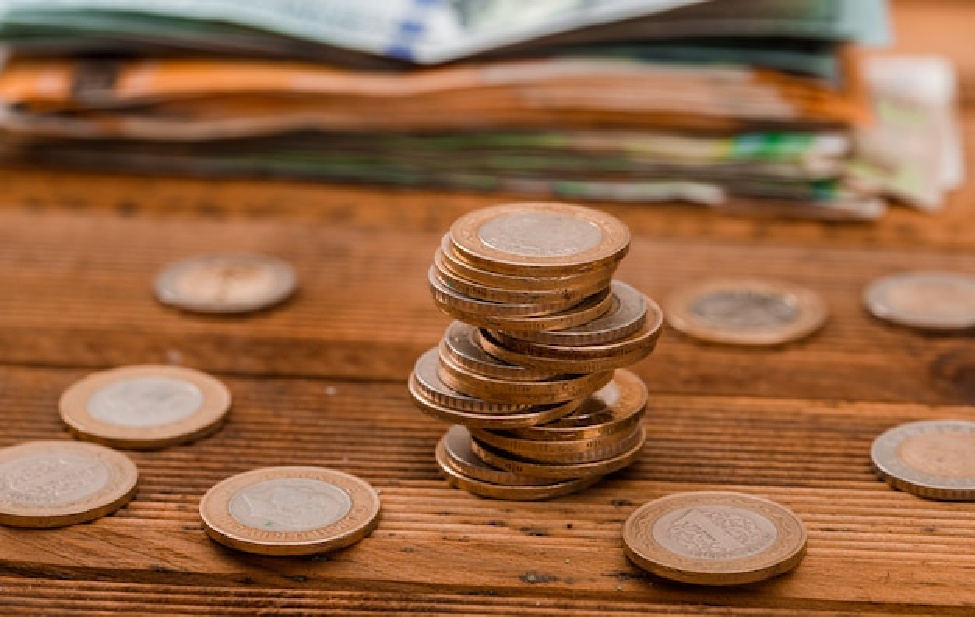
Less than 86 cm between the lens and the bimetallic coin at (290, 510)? Yes
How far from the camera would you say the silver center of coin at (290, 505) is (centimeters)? Looks like 36.8 cm.
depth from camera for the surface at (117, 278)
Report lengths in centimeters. Around 46.0 cm.
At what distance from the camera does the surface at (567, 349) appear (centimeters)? It's about 36.5 cm away.
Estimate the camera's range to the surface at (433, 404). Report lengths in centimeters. The depth is 37.1 cm.
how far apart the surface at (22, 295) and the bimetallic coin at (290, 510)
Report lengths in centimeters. I get 10.5 cm.
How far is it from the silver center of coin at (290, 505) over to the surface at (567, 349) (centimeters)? They're about 4.6 cm apart.
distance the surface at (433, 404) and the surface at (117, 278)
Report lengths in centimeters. Around 10.9 cm.
